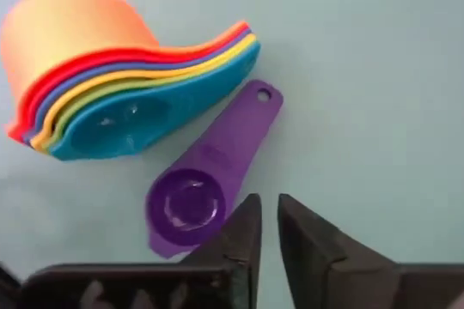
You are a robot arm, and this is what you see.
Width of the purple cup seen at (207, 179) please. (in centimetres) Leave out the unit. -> 4.5
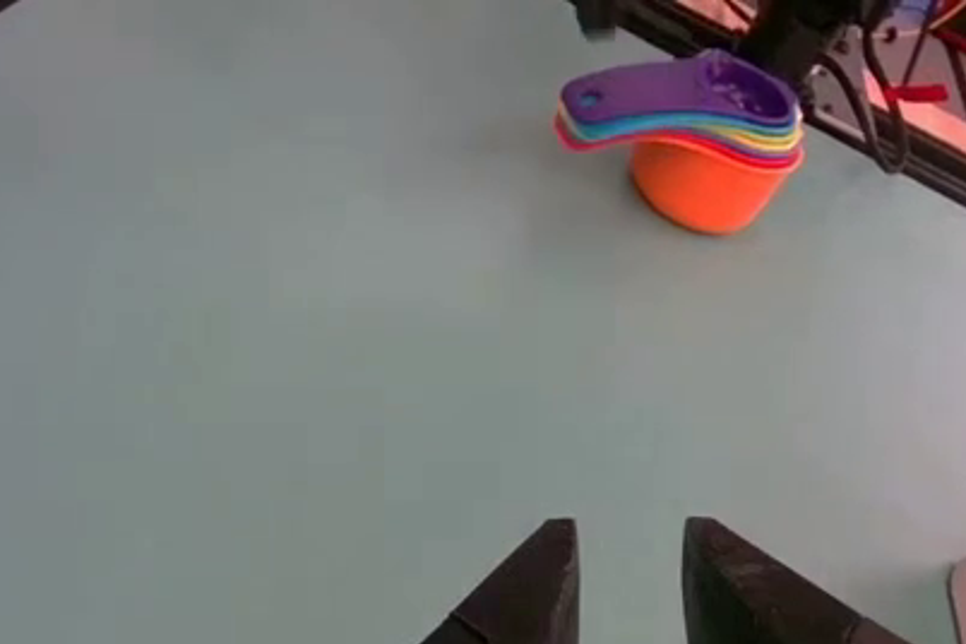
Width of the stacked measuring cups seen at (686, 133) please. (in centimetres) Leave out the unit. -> 10.6
